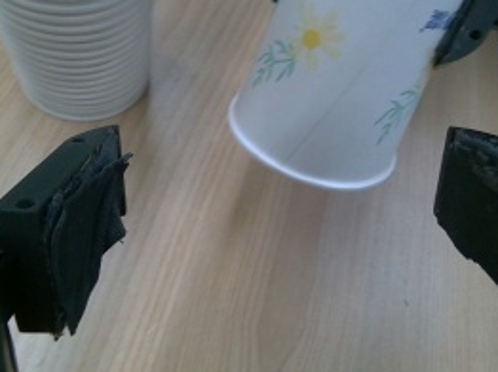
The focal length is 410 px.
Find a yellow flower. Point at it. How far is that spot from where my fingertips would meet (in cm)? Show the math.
Where the fingertips would meet: pixel (276, 151), depth ≈ 11.2 cm
Yellow flower: pixel (318, 35), depth ≈ 12.3 cm
Ahead = object depth - fingertip depth = 12.3 - 11.2 = 1.1 cm
Right of the fingertips ≈ 1.4 cm
Down from the fingertips ≈ -3.5 cm
Straight-line distance = √(ahead² + right² + down²) = √(1.1² + 1.4² + (-3.5)²) = 3.9 cm
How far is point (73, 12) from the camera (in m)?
0.158
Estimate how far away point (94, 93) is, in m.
0.207
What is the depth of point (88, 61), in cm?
18.5
